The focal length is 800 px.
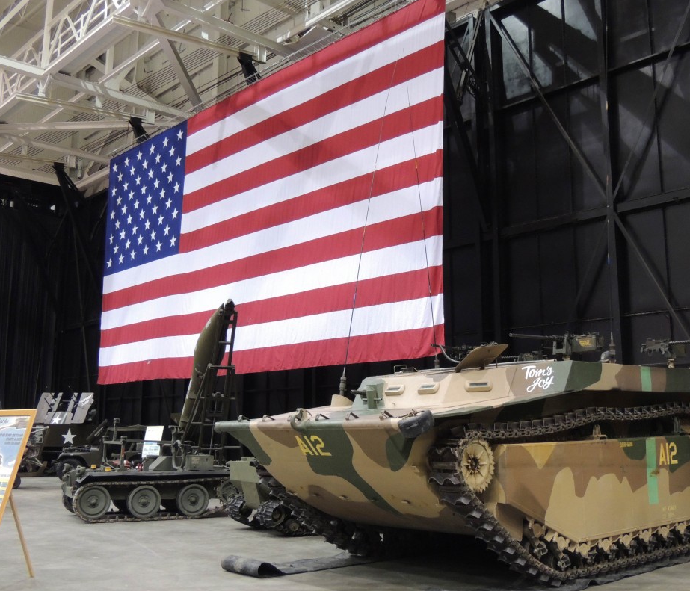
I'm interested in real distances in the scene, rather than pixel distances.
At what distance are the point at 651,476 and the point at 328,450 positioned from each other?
3.06m

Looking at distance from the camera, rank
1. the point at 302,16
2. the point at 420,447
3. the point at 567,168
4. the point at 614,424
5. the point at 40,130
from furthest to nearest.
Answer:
the point at 40,130, the point at 302,16, the point at 567,168, the point at 614,424, the point at 420,447

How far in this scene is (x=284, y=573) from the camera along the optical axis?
6849 millimetres

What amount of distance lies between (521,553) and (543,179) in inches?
346

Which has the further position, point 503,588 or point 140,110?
point 140,110

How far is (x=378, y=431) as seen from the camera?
5.77 metres

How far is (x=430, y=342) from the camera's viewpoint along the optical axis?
35.3 ft

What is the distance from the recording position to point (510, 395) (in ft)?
20.8

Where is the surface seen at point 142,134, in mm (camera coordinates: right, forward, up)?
(-5083, 19821, 4051)

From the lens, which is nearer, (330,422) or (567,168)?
(330,422)

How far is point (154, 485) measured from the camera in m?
11.5

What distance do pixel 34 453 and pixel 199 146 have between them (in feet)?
29.8

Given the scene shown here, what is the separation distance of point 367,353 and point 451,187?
4777mm

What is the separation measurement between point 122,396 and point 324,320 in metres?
13.7

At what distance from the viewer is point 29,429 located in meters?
6.26

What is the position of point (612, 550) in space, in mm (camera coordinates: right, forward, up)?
(2239, 6722, -2133)

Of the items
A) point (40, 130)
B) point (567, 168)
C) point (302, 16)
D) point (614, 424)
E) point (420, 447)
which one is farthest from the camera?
point (40, 130)

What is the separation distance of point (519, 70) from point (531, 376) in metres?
9.06

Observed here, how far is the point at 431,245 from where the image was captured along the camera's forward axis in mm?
10976

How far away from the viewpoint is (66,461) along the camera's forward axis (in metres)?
17.1

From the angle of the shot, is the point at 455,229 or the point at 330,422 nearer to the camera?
the point at 330,422

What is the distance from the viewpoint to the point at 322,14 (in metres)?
15.3

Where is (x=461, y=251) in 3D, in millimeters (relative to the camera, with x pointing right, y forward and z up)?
(2152, 14719, 815)
